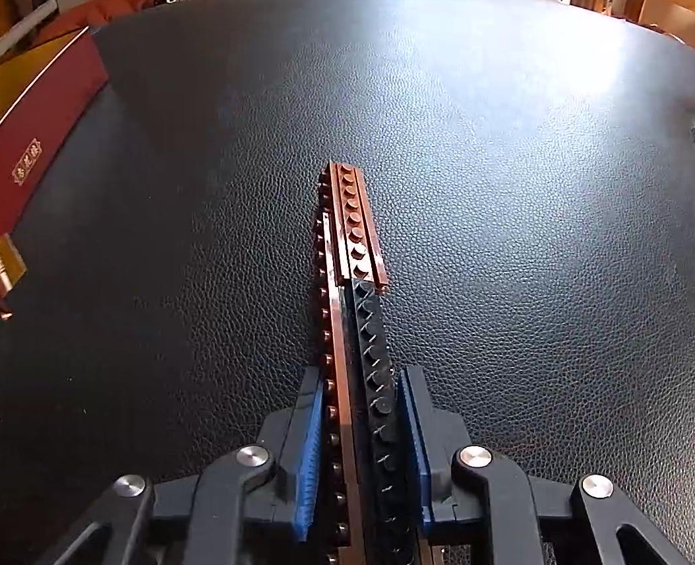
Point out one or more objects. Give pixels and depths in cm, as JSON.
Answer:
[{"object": "brick strip", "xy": [355, 311], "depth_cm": 12.4}, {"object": "black table", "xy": [527, 140], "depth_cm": 20.5}]

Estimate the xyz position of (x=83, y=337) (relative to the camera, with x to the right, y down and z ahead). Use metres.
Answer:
(-0.117, 0.025, 0.152)

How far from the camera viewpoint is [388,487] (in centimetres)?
9.0

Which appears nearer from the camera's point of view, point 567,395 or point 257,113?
point 567,395

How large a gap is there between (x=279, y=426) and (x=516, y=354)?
9.2cm

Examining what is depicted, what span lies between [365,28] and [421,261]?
240 millimetres

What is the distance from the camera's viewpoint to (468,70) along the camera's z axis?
248mm

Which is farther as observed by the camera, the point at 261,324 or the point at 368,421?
the point at 261,324

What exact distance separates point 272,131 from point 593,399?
207 mm

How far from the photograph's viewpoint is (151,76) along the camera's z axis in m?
0.272

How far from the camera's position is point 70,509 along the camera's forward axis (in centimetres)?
11.2

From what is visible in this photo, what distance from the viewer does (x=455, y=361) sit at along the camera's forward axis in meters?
0.141

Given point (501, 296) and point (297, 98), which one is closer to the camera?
point (501, 296)

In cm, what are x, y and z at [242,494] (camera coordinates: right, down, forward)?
(-2.0, 4.1, 6.9)

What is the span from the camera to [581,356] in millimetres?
137

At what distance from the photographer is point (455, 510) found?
2.72 inches

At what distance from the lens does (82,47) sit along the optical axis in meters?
0.226

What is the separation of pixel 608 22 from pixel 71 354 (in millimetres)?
577
